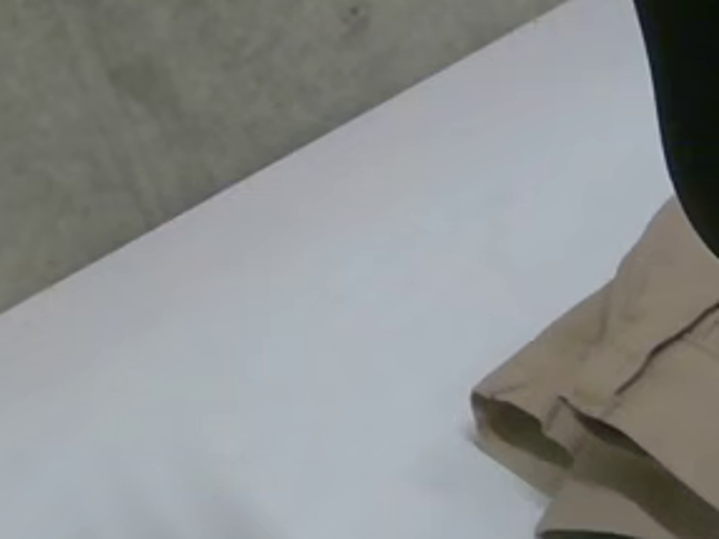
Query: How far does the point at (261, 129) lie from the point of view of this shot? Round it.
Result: 76 cm
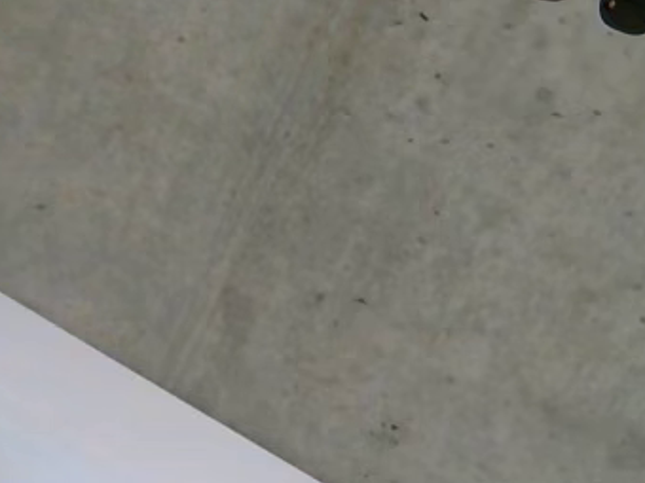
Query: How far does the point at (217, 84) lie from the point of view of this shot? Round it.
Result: 72 cm
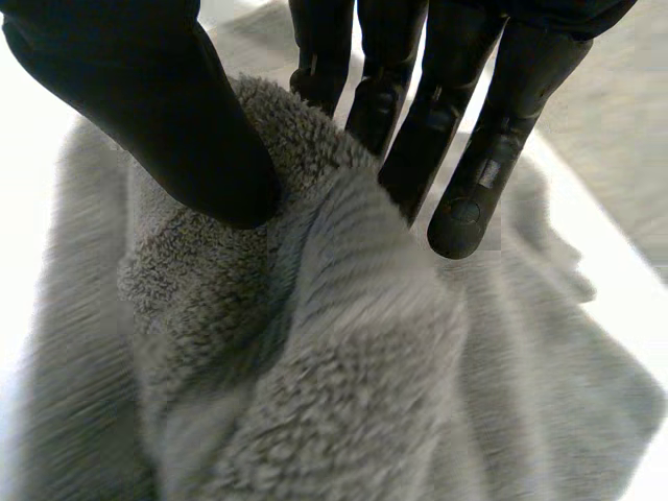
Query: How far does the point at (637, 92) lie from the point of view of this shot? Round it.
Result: 60 cm
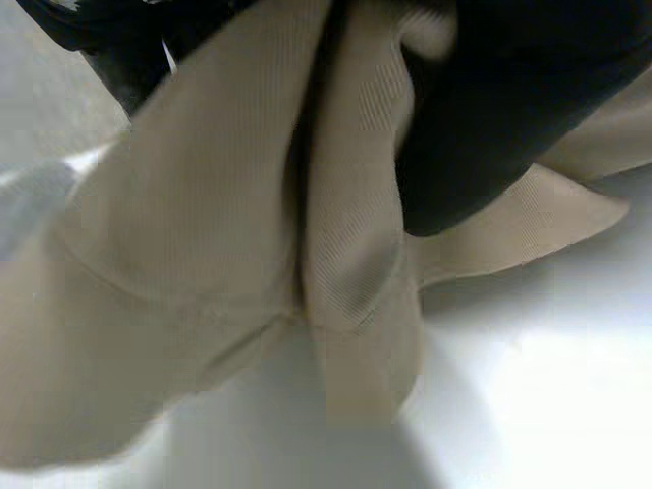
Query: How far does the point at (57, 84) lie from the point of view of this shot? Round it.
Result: 55 cm
